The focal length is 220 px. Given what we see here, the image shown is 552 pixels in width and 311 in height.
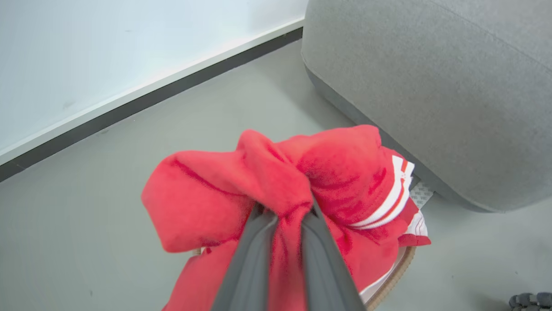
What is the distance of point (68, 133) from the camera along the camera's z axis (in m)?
0.542

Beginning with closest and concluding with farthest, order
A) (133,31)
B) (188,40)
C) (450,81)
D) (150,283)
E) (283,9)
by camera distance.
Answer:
(450,81) < (150,283) < (133,31) < (188,40) < (283,9)

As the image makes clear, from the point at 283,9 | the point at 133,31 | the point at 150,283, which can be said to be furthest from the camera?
the point at 283,9

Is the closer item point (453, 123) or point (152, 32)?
point (453, 123)

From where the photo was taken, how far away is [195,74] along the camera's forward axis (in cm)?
65.3

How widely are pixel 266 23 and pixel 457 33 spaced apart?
0.530m

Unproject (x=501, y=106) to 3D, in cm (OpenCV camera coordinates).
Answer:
(30.4, -6.7, 28.1)

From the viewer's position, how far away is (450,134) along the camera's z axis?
35.1 centimetres

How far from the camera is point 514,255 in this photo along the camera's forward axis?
0.431 metres

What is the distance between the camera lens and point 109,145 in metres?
0.573

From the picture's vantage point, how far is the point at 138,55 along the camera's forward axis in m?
0.532

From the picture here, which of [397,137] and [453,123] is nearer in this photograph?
[453,123]

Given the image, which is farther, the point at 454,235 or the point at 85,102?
the point at 85,102

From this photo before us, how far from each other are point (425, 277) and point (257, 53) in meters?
0.750

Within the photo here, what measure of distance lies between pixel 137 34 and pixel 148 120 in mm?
211

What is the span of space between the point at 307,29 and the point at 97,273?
2.230 ft

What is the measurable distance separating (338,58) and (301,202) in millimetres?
456

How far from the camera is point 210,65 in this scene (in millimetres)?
660

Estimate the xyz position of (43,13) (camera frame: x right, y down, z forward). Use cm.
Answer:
(-41.4, -25.4, 38.1)

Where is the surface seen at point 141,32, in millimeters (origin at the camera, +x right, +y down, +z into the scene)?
(-302, -276, 502)

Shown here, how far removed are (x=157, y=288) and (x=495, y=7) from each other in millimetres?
703

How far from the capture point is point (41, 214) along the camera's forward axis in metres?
0.478

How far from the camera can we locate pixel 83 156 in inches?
21.88
